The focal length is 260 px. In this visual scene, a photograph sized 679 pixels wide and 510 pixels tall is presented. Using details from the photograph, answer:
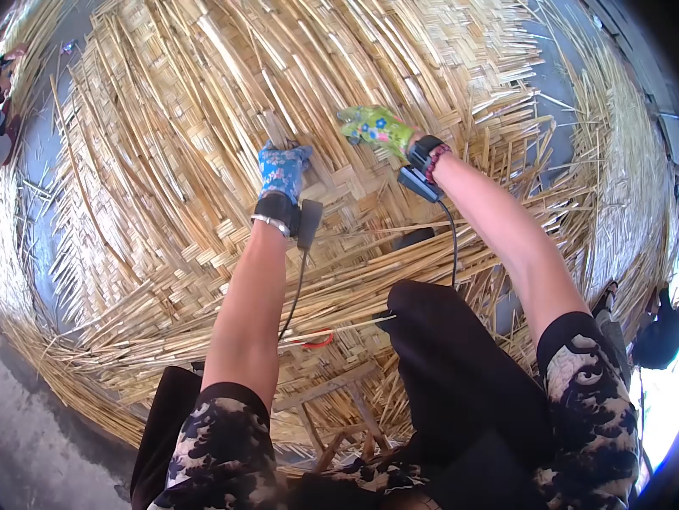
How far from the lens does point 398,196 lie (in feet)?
1.575

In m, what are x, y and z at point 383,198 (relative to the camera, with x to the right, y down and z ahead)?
(0.083, -0.105, 0.477)

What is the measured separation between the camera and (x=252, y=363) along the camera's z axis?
0.744ft

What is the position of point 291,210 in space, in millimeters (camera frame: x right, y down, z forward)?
(-65, -62, 350)

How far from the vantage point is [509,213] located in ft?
0.752

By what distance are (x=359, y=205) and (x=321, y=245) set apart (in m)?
0.104

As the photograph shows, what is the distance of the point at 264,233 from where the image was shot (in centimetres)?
30.2

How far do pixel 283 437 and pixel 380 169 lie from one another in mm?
876

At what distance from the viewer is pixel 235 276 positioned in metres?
0.269

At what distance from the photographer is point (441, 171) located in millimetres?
287

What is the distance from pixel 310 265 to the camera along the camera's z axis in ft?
1.662

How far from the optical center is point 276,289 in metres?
0.295

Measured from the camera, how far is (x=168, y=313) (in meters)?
0.520

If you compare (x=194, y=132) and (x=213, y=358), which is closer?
(x=213, y=358)

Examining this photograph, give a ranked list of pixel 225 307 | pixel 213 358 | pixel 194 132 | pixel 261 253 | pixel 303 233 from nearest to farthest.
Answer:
pixel 213 358, pixel 225 307, pixel 261 253, pixel 303 233, pixel 194 132

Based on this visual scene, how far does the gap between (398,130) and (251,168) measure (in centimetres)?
25.5

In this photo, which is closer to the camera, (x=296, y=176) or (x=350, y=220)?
(x=296, y=176)

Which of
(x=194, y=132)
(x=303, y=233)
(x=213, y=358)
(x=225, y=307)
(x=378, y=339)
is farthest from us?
(x=378, y=339)

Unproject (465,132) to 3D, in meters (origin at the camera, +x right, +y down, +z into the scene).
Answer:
(0.253, -0.239, 0.430)

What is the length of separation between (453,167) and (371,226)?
0.237 m

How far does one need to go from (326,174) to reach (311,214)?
128 mm

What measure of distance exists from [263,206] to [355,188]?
0.203 metres

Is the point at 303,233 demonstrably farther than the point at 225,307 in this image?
Yes
